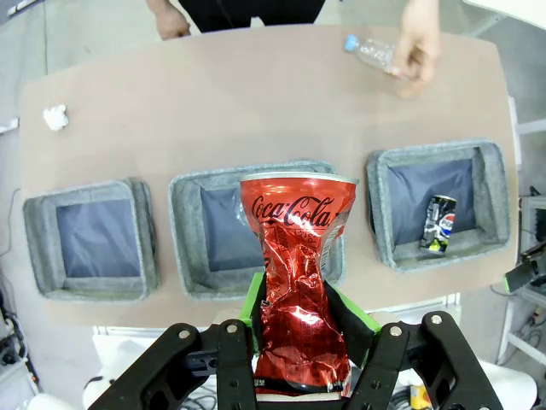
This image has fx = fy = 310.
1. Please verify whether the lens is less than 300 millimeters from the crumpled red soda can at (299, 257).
yes
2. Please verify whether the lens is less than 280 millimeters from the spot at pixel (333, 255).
no
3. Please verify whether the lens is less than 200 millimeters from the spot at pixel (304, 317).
yes
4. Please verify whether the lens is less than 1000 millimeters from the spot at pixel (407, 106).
yes
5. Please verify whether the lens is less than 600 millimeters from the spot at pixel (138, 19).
no
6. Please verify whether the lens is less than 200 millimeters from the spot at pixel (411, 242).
no
